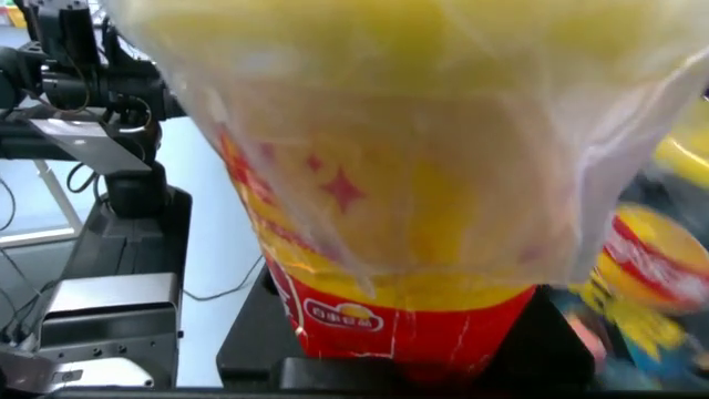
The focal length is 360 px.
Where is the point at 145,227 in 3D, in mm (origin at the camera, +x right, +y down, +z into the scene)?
(-312, 43, 533)

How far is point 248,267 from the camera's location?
154.0cm

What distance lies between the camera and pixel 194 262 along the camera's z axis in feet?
5.100

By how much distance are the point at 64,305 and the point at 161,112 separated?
0.870ft

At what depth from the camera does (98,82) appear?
441 millimetres

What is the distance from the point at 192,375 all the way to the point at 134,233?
89.7 cm

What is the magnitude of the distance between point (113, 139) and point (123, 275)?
17.8 cm

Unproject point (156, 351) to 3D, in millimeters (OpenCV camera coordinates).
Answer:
(-237, 182, 426)

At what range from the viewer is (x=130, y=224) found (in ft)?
1.740

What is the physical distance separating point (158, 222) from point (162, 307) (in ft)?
0.487

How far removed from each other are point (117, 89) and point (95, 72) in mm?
28

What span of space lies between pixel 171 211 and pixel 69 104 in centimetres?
19.6

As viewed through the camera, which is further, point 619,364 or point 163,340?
point 163,340

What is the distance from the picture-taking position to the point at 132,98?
0.461 metres

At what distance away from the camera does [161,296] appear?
0.458m

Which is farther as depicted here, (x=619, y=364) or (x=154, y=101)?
(x=154, y=101)

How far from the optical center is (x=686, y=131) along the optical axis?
112mm

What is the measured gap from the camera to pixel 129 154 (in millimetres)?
480

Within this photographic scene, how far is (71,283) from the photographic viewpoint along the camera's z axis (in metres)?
0.452

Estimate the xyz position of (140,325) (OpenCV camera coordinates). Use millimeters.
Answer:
(-263, 154, 437)
